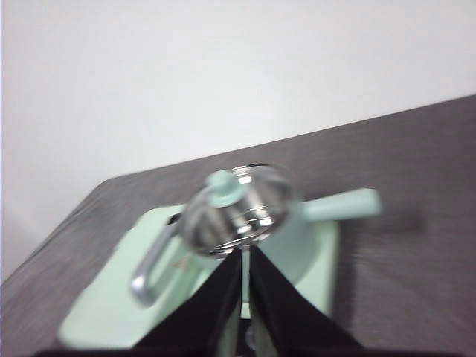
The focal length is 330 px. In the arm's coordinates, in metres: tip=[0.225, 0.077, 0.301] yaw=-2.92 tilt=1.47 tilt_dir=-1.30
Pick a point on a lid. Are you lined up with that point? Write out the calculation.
Lid: at (243, 202)
Going straight down, the gripper lands: below the picture
Error right in the picture ≈ -0.058 m
Error up in the picture ≈ 0.247 m
Picture right, in the arm's axes = (cos(yaw), sin(yaw)) = (cos(-2.92), sin(-2.92)) = (-0.976, -0.220)
Picture up, in the arm's axes = (-sin(yaw), cos(yaw)) = (0.220, -0.976)
Move = error right × picture right + error up × picture up = -0.058 × (-0.976, -0.220) + 0.247 × (0.220, -0.976) = (0.111, -0.228) m
New position = tip + move = (0.225, 0.077) + (0.111, -0.228) = (0.336, -0.151) m
Length of the move = √(0.111² + (-0.228)²) = 0.254 m
Lined up (within 0.02 m)? 0.254 ≥ 0.02, so no
